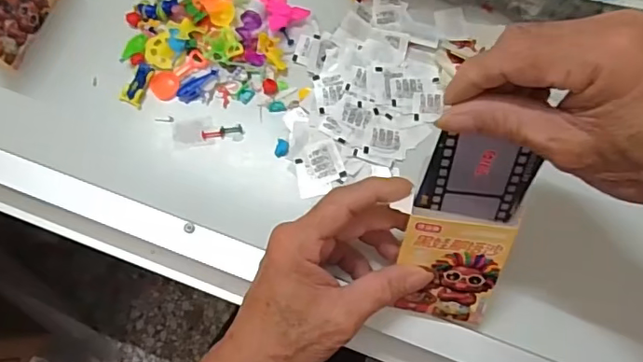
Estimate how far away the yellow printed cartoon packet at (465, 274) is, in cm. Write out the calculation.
Edge pixels: (396, 260), (507, 260)
True size ≈ 7.2 cm
Size in the image = 507 - 396 = 111 px
Focal length ≈ 540 px
Depth = focal length × true size / size in the image = 540 × 7.2 / 111 = 35.0 cm
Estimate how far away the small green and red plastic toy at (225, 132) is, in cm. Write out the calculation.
Edge pixels: (201, 137), (244, 130)
True size ≈ 3.3 cm
Size in the image = √((244 - 201)² + (137 - 130)²) = 44 px
Depth = focal length × true size / size in the image = 540 × 3.3 / 44 = 40.5 cm
